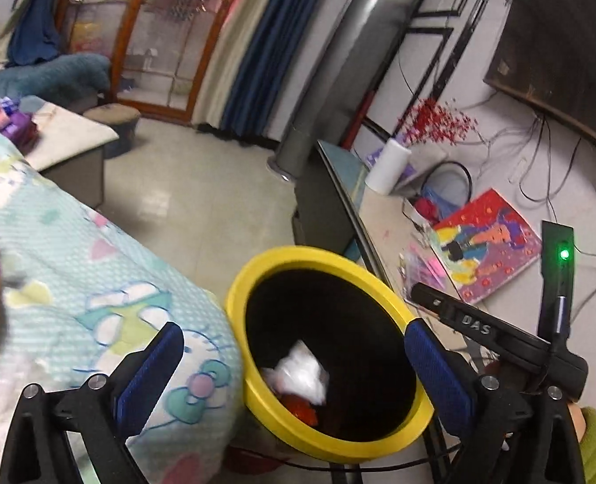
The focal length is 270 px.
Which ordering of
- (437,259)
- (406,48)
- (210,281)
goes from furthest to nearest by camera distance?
(406,48), (210,281), (437,259)

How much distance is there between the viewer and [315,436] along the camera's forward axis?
0.171 m

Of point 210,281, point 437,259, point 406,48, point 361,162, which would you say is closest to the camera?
point 437,259

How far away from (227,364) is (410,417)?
0.209 meters

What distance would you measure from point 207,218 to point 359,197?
26.46 inches

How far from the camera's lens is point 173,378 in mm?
130

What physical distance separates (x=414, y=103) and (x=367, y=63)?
45.3 cm

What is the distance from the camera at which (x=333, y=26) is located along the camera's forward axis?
1.275 metres

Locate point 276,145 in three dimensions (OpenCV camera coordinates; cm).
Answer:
(-16.0, -75.7, 203.2)

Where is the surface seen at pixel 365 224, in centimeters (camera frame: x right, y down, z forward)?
(17.9, -4.7, 70.4)

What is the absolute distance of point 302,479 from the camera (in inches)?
19.17

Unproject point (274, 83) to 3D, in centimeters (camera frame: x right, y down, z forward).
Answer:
(-15.5, -109.2, 164.7)

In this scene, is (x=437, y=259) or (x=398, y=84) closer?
(x=437, y=259)

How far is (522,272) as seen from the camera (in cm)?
56.1

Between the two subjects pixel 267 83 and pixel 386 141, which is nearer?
pixel 386 141

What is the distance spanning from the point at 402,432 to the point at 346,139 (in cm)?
179.1

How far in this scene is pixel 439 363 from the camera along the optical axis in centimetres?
8.1

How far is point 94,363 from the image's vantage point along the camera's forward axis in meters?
0.112

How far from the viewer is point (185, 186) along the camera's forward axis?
1267mm

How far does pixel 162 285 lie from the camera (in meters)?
0.181

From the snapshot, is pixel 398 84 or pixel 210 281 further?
pixel 398 84

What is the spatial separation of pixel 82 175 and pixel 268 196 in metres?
1.027

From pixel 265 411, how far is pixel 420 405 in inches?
7.28
